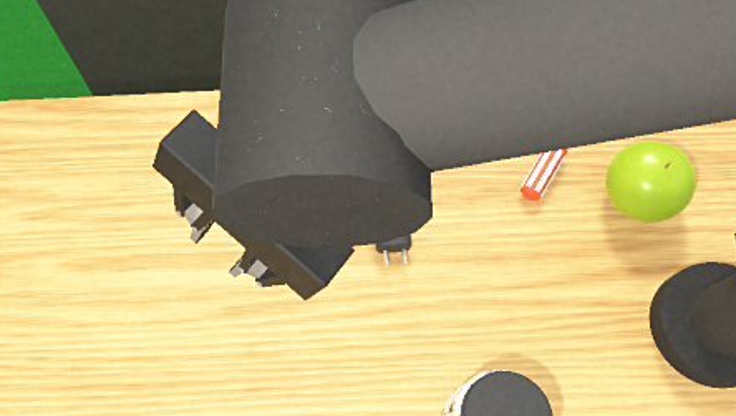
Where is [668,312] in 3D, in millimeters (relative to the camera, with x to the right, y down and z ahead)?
(283, 99, 745)

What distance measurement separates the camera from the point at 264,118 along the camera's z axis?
0.273m

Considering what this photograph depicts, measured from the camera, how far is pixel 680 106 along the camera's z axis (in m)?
0.253

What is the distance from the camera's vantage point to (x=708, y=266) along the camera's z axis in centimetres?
76.4

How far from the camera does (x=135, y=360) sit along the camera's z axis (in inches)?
28.80

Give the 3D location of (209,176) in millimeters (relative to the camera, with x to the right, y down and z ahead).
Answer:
(-89, -18, 410)

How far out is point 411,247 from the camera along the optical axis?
0.789 metres

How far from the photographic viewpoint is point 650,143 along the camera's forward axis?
2.533 feet

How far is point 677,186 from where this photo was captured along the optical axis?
750 mm

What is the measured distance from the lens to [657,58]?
242mm

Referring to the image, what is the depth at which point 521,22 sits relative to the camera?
25.5 centimetres
